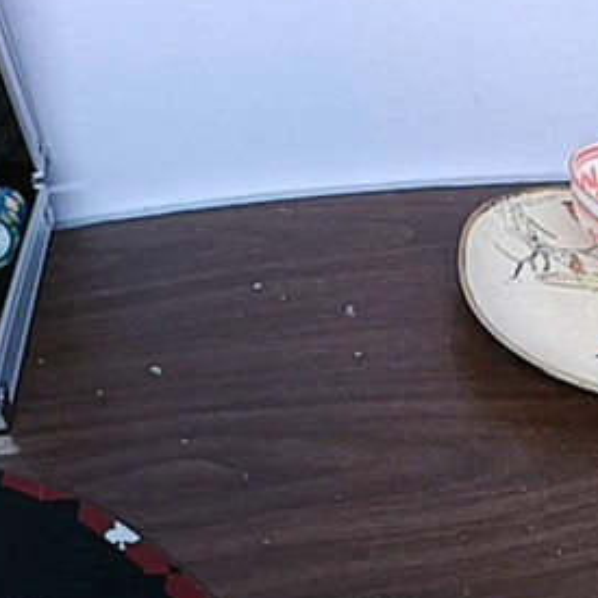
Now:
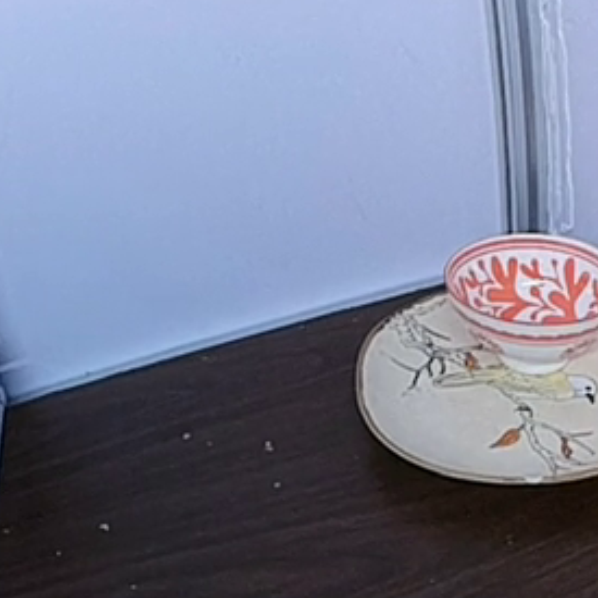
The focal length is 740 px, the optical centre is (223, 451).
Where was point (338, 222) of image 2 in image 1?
[448, 94]
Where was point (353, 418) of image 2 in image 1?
[447, 297]
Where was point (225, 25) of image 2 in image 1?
out of view
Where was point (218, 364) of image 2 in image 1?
[297, 217]
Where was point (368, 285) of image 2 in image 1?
[468, 167]
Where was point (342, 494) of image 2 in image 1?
[430, 376]
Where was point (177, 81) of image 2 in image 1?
out of view
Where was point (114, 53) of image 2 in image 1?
out of view
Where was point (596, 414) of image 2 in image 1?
out of view
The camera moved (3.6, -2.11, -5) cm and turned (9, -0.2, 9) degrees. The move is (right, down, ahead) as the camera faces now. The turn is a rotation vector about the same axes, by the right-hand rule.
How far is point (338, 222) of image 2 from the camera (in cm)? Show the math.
In image 1: (448, 94)
Lens distortion: too large to triangulate
Estimated depth: about 54.4 cm
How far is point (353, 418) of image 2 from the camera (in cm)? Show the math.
In image 1: (447, 297)
Lens distortion: too large to triangulate
Estimated depth: about 46.5 cm
